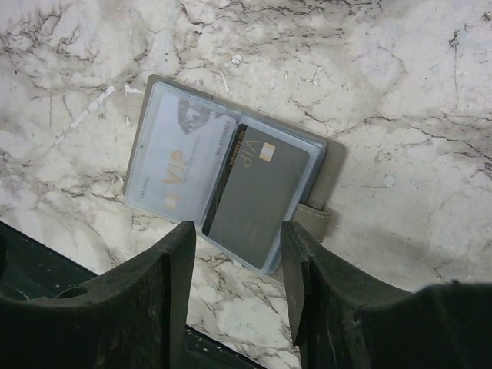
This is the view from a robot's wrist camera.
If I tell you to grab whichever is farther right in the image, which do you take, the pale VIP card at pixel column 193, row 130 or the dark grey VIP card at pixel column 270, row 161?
the dark grey VIP card
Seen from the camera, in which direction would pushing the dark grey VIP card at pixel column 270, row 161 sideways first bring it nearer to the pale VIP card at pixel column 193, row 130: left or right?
left
